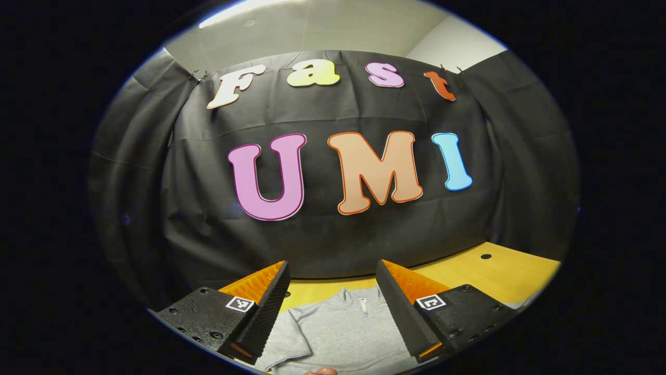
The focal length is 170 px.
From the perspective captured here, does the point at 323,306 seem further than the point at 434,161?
No

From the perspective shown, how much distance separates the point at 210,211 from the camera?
20.58 inches

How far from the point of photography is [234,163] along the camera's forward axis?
531 mm

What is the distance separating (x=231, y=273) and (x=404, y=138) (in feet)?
3.03

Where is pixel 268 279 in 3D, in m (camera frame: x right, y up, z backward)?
(-0.048, -0.077, -0.102)

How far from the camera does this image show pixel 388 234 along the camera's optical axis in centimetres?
56.2

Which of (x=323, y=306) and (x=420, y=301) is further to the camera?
(x=323, y=306)

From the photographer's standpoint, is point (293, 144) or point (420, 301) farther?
point (293, 144)

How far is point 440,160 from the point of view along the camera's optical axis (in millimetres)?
520

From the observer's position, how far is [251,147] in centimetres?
53.5

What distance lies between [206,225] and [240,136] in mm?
426

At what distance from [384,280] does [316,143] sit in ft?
1.69

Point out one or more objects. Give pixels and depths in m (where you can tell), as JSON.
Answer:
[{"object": "black cloth wall", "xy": [322, 245], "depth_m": 0.553}, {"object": "sweatshirt", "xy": [343, 325]}]

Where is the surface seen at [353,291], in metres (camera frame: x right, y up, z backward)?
(0.065, -0.372, -0.441)

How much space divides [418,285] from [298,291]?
0.56 metres

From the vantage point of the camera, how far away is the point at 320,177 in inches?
21.26

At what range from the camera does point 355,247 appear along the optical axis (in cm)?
56.4

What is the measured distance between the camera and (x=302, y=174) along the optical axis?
1.757 ft
